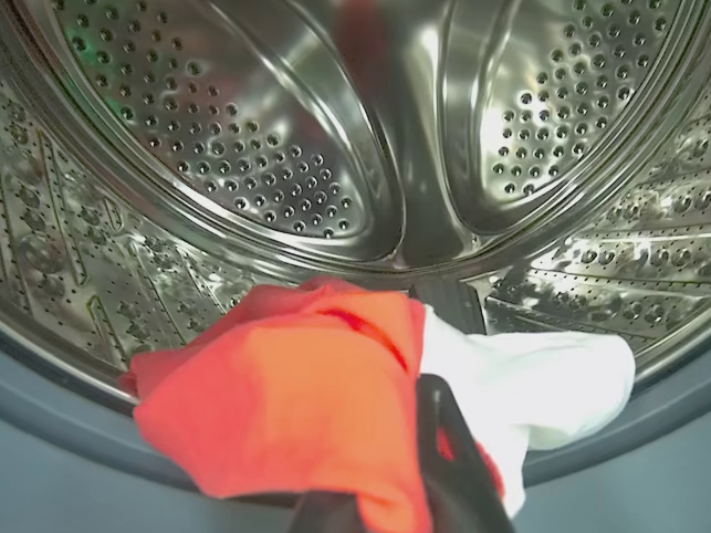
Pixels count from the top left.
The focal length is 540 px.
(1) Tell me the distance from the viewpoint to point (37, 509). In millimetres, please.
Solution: 178 mm
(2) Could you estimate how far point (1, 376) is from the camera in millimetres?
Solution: 207 mm
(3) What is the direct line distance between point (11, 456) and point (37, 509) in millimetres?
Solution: 22 mm
